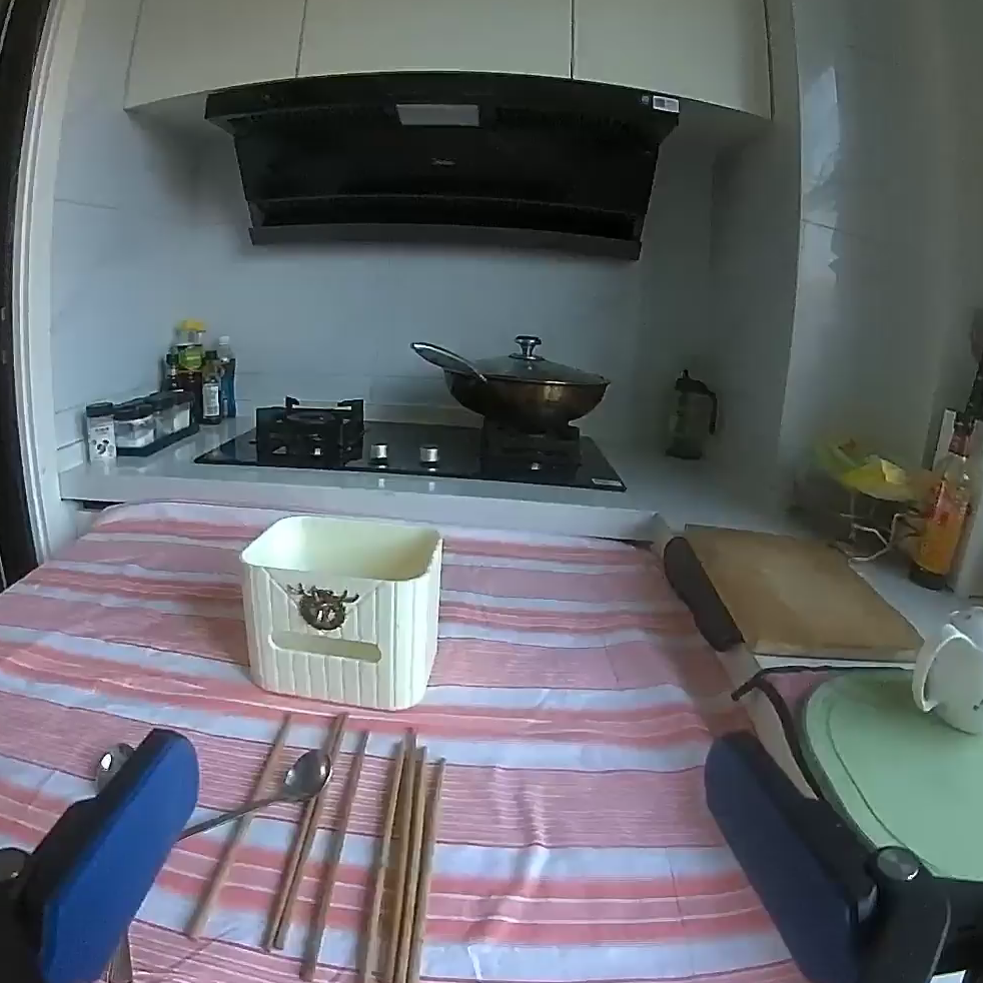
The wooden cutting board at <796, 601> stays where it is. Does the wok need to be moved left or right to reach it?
Right

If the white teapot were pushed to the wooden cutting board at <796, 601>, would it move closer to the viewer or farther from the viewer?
Farther

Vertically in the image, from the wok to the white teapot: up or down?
Down

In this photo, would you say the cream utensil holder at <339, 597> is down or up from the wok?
Down

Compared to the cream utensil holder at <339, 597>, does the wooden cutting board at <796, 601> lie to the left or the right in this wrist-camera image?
Right

